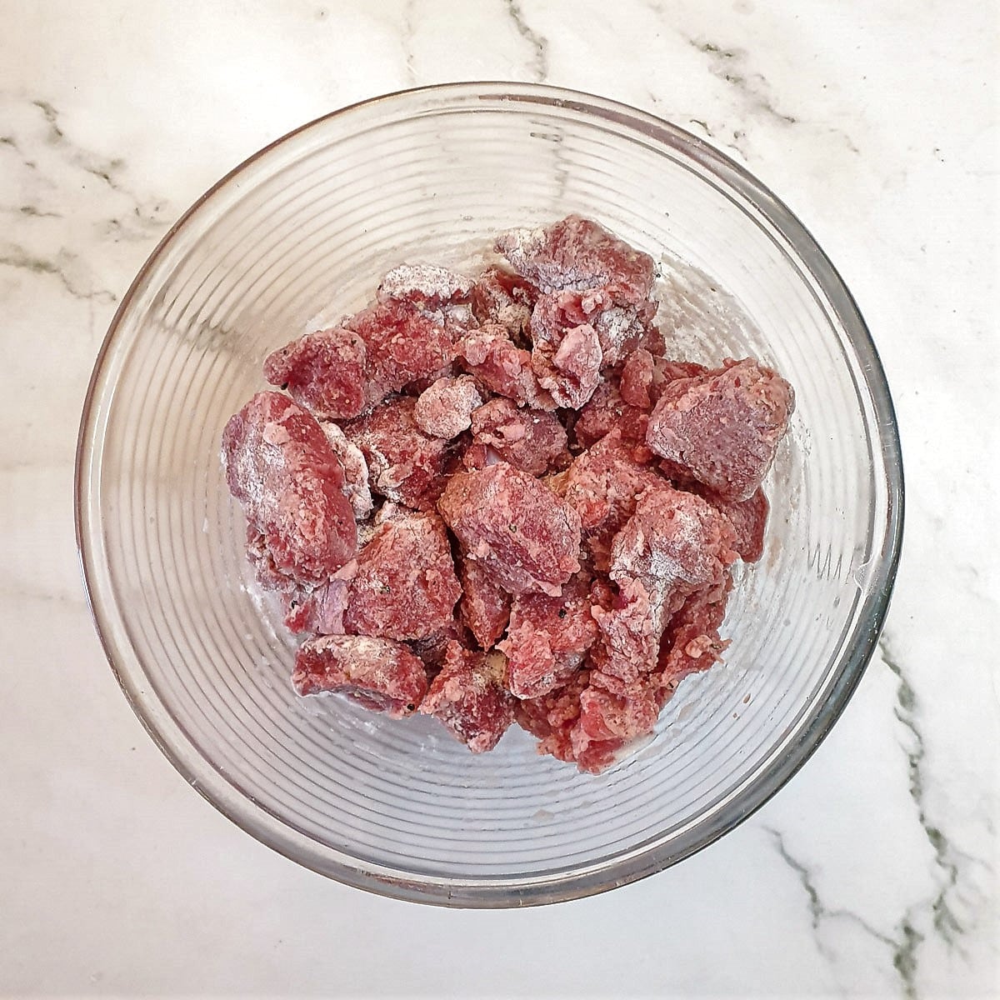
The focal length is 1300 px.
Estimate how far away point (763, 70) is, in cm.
43.3
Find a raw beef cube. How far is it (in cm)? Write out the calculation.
Pixel: (659, 575)
Edge pixels: (609, 673), (699, 497)
Apparent span = sqrt((699 - 609)**2 + (673 - 497)**2) = 198 px
Real span ~ 5.2 cm
Depth = focal length * real span / apparent span = 1300 * 5.2 / 198 = 34.1 cm
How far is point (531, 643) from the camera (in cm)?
34.4
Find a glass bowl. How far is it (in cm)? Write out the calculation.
Pixel: (328, 269)
Edge pixels: (460, 89), (490, 905)
Apparent span = sqrt((490 - 460)**2 + (905 - 89)**2) = 817 px
Real span ~ 24.4 cm
Depth = focal length * real span / apparent span = 1300 * 24.4 / 817 = 38.8 cm
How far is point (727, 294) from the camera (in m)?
0.396
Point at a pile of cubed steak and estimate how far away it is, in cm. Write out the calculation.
Pixel: (507, 496)
Edge pixels: (247, 520), (767, 468)
Apparent span = sqrt((767 - 247)**2 + (520 - 468)**2) = 523 px
Real span ~ 14.2 cm
Depth = focal length * real span / apparent span = 1300 * 14.2 / 523 = 35.3 cm
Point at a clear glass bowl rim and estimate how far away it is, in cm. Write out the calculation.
Pixel: (758, 783)
Edge pixels: (344, 879), (746, 171)
Apparent span = sqrt((746 - 344)**2 + (879 - 171)**2) = 814 px
Real span ~ 23.0 cm
Depth = focal length * real span / apparent span = 1300 * 23.0 / 814 = 36.7 cm
